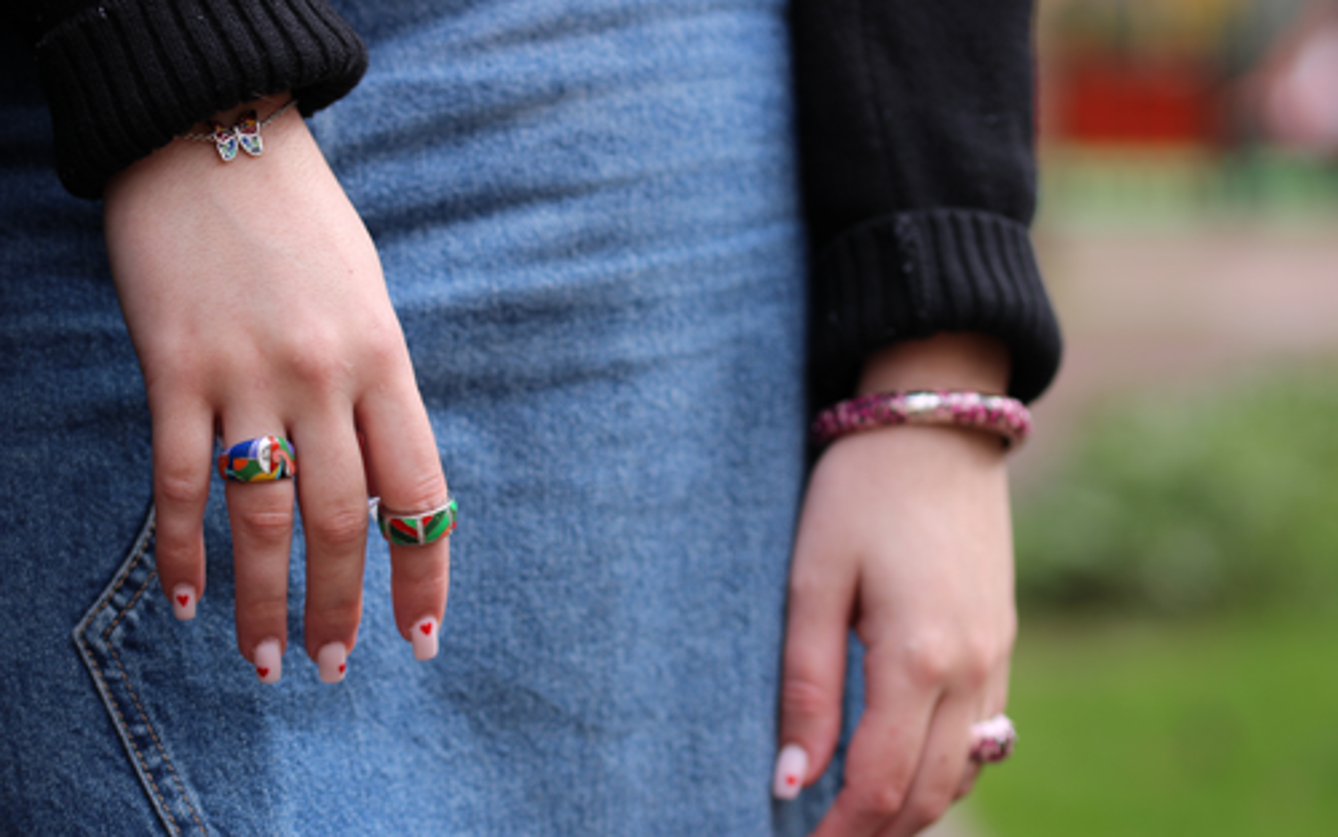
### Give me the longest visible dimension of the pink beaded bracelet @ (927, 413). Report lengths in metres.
approx. 0.073 m

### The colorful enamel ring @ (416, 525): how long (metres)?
approx. 0.020 m

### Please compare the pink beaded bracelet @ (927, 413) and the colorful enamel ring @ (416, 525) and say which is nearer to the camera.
the colorful enamel ring

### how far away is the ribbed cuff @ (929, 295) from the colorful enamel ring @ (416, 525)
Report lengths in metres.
approx. 0.215 m

